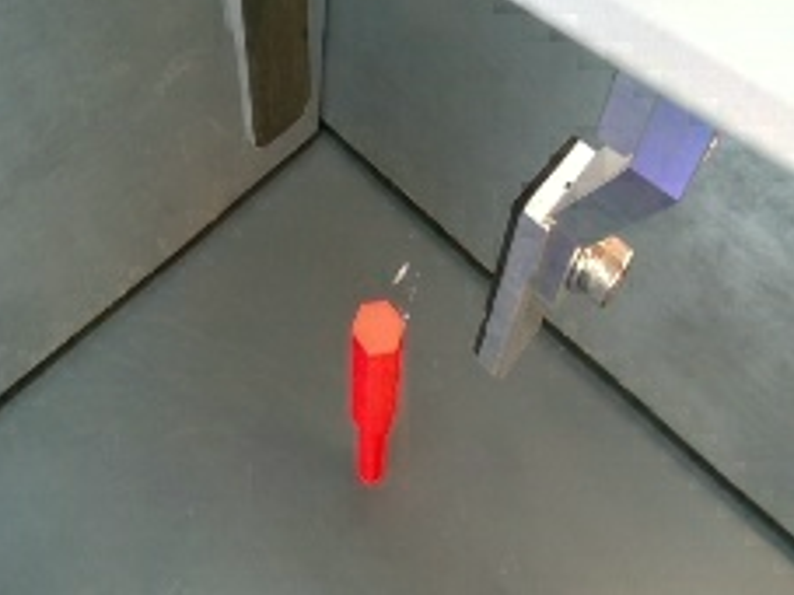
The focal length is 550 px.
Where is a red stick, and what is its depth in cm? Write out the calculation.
Location: (372, 386)
Opposite edges: (351, 392), (400, 392)
Span in pixels = 400 - 351 = 49 px
Actual span ≈ 2.2 cm
Distance = focal length × actual span / span in pixels = 550 × 2.2 / 49 = 24.7 cm
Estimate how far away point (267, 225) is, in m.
0.40
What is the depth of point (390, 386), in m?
0.24
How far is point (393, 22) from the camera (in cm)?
38.5
